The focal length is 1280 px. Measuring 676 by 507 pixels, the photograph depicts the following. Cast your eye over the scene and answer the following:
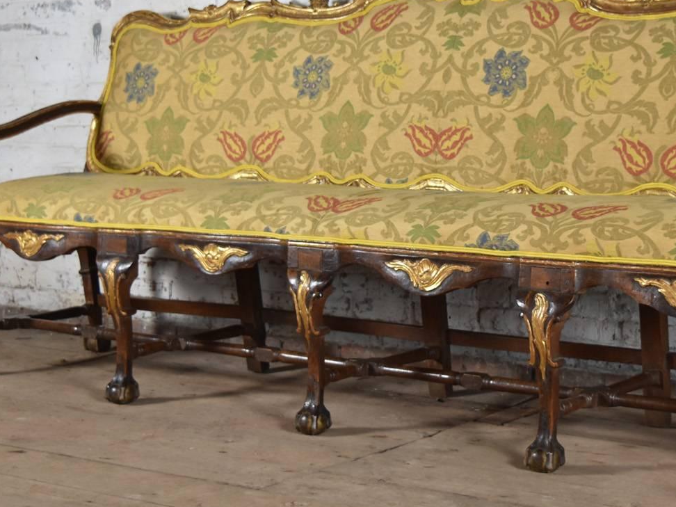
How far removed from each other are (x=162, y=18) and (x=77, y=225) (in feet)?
3.17

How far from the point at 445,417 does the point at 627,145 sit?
0.83 meters

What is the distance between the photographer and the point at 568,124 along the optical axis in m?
3.30

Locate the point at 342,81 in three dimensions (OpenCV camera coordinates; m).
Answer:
(0.01, -0.50, 3.69)

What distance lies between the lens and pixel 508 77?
11.2 ft

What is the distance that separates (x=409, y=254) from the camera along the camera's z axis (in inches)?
115

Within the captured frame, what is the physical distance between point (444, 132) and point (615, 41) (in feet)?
1.73

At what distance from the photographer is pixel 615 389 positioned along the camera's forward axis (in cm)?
292

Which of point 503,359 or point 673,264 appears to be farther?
point 503,359

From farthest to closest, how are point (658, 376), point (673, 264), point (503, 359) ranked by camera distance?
point (503, 359) → point (658, 376) → point (673, 264)

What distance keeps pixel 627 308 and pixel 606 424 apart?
0.44m

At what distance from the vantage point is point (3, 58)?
488cm

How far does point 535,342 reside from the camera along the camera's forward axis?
2.74 meters

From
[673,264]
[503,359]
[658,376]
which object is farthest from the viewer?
[503,359]

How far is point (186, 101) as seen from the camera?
3.98 metres

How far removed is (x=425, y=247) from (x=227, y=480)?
66cm

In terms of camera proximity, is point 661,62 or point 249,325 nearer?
point 661,62

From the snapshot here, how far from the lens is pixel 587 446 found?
2.97m

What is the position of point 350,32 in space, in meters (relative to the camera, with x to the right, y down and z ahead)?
(0.04, -0.65, 3.74)

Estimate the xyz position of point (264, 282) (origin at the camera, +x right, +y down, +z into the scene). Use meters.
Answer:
(-0.24, 0.09, 4.23)

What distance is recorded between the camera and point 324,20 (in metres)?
3.83

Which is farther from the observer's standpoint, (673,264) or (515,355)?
(515,355)

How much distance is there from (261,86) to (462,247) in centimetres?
123
